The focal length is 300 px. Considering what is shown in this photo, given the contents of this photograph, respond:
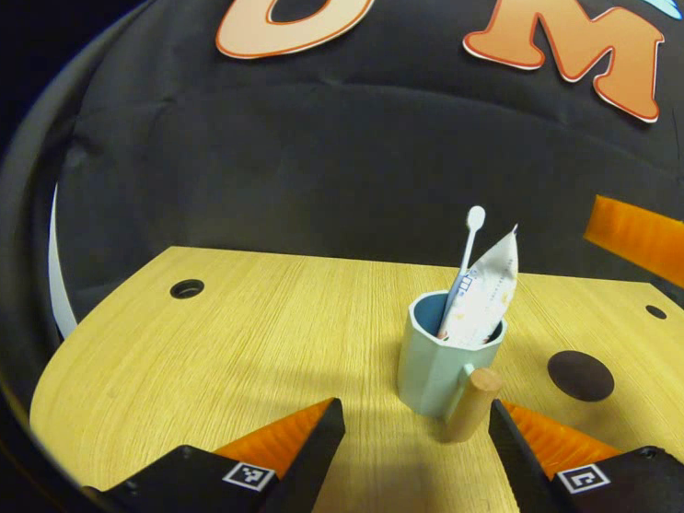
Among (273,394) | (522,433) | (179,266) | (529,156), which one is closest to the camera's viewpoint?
(522,433)

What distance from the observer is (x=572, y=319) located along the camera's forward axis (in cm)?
35.2

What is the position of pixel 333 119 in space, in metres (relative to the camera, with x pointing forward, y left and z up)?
(0.402, 0.024, 0.233)

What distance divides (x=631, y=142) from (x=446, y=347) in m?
0.514

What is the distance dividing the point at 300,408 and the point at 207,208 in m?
0.446

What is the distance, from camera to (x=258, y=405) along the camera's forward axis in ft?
0.791

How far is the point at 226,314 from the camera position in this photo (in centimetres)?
37.7

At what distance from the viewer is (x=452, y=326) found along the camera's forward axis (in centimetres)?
20.6

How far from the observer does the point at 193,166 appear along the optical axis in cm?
48.6

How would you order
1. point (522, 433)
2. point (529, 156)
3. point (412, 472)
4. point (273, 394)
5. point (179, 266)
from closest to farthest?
point (522, 433)
point (412, 472)
point (273, 394)
point (529, 156)
point (179, 266)

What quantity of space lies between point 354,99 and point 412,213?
22.6 cm

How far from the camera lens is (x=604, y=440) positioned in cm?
14.7

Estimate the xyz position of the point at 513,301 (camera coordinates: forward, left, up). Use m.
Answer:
(0.406, -0.270, -0.081)

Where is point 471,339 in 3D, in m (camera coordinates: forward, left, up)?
(0.200, -0.097, -0.072)

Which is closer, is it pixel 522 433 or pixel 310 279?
pixel 522 433

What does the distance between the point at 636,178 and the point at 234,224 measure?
2.457 ft

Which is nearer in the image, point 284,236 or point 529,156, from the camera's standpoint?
point 529,156

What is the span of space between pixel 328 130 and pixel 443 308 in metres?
0.338

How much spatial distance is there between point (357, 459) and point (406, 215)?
0.391 meters

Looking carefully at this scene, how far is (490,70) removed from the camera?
304 millimetres

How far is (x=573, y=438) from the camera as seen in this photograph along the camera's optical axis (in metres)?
0.067

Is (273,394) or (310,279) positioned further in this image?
(310,279)

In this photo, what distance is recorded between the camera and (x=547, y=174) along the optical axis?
0.368 m
